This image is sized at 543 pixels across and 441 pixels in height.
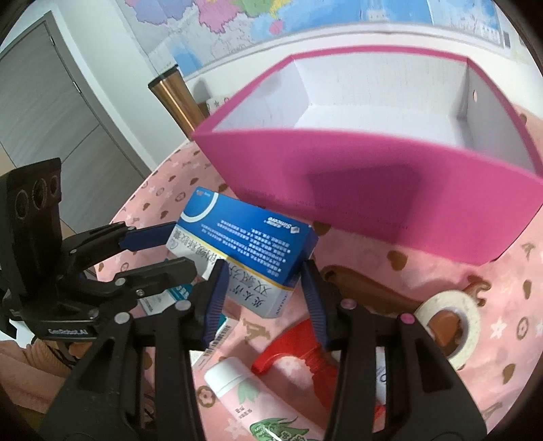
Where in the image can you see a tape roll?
(451, 326)

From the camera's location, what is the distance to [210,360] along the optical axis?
0.149m

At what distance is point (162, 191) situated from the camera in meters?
0.363

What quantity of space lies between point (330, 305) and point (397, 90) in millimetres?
314

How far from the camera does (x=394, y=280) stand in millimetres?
135

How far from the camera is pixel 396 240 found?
0.469 feet

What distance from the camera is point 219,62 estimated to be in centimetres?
39.7

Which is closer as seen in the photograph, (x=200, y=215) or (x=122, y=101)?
(x=200, y=215)

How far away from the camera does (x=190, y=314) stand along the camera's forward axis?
0.073 metres

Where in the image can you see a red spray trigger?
[299,349]

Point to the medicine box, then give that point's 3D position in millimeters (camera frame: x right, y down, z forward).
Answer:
(244, 237), at (-12, 15, 129)

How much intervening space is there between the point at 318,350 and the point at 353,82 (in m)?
0.343

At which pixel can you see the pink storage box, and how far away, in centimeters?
(390, 190), 10.7 centimeters

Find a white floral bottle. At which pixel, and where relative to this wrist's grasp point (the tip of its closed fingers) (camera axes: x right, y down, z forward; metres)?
[244, 383], offset (-0.014, 0.075, -0.025)

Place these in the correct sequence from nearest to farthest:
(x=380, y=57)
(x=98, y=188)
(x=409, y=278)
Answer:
1. (x=409, y=278)
2. (x=380, y=57)
3. (x=98, y=188)

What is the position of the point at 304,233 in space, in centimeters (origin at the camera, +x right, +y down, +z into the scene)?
(2.3, 1.1, 11.5)

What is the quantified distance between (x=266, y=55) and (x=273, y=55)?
0.016 meters

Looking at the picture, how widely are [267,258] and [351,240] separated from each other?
92 mm

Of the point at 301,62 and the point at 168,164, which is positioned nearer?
the point at 301,62

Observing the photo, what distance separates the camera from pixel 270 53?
0.321m

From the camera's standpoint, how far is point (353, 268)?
0.513 feet

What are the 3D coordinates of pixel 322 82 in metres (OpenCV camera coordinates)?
(0.096, -0.218, 0.287)
